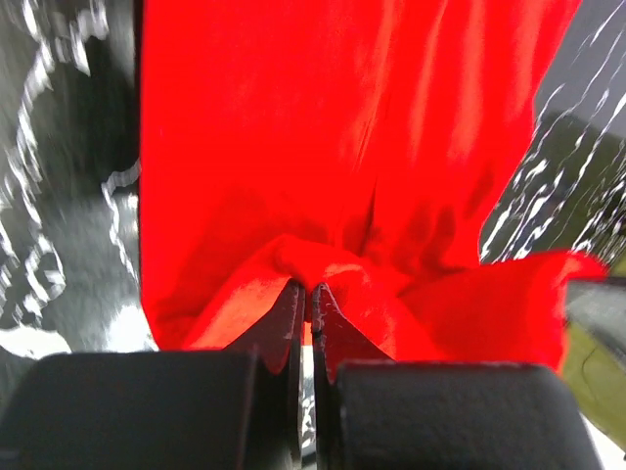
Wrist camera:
- more distant: the surface at [287, 337] or the surface at [55, 77]: the surface at [55, 77]
- which nearer the surface at [107, 36] vs the surface at [311, 199]: the surface at [107, 36]
- camera-to-surface at [589, 278] distance: 0.195 metres
- the surface at [438, 38] distance from viewpoint: 0.180 metres
- the surface at [0, 168] z-depth: 0.122 metres
- true distance the surface at [107, 36] to the surface at [287, 337]: 0.108 metres
